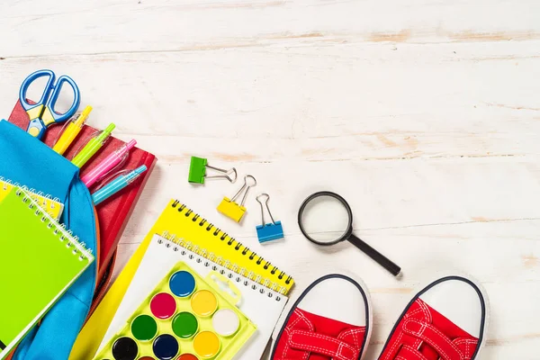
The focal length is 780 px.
The distance from the camera to the scissors is 0.769 m.
Looking through the camera, the blue binder clip at (268, 228) is about 0.784 m away.
The white spiral notebook at (174, 253) sits 0.772 m from the camera.
The 3D distance between the scissors at (47, 103) and the white spiral notebook at (174, 253) comes to 0.195 m.
